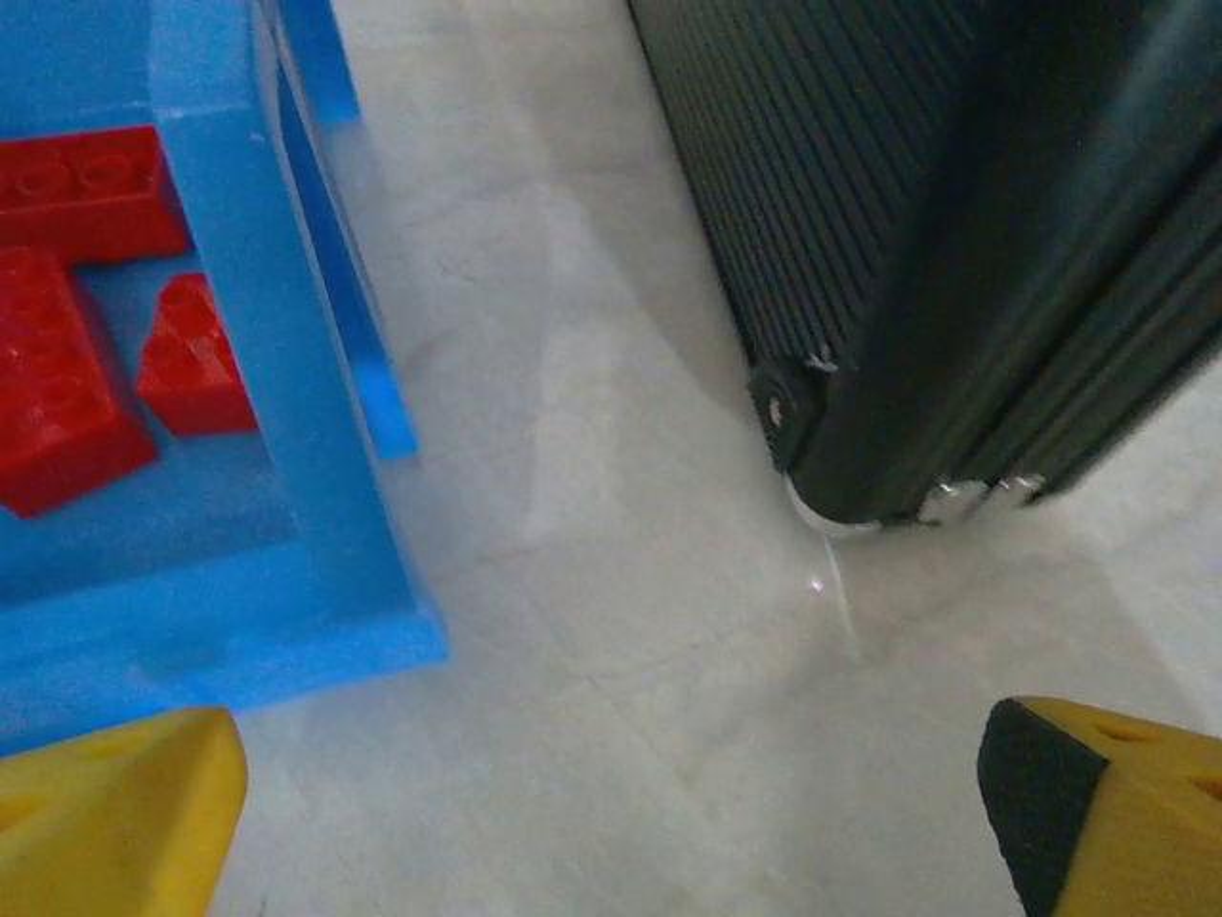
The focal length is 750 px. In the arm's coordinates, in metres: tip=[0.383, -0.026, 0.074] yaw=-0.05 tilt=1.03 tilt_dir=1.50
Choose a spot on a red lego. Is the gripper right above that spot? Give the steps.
Red lego: pixel (90, 195)
Going straight down, the gripper lands at: (607, 813)
Offset right in the picture ≈ -0.139 m
Offset up in the picture ≈ 0.150 m
Picture right, in the arm's axes = (cos(yaw), sin(yaw)) = (cos(-0.05), sin(-0.05)) = (0.999, -0.050)
Picture up, in the arm's axes = (-sin(yaw), cos(yaw)) = (0.050, 0.999)
Move = offset right × picture right + offset up × picture up = -0.139 × (0.999, -0.050) + 0.150 × (0.050, 0.999) = (-0.131, 0.157) m
Target = tip + move = (0.383, -0.026) + (-0.131, 0.157) = (0.252, 0.131) m
Distance to move = √((-0.131)² + 0.157²) = 0.204 m
Lined up (within 0.02 m)? 0.204 ≥ 0.02, so no
